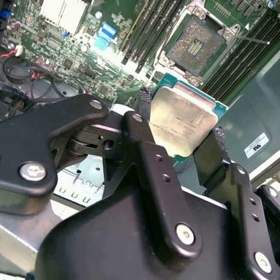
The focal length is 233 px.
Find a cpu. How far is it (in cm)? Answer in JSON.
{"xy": [180, 119], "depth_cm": 14.2}
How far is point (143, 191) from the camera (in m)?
0.076
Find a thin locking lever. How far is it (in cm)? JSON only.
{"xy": [254, 39], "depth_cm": 28.7}
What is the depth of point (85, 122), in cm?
9.6
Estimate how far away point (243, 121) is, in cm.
29.3
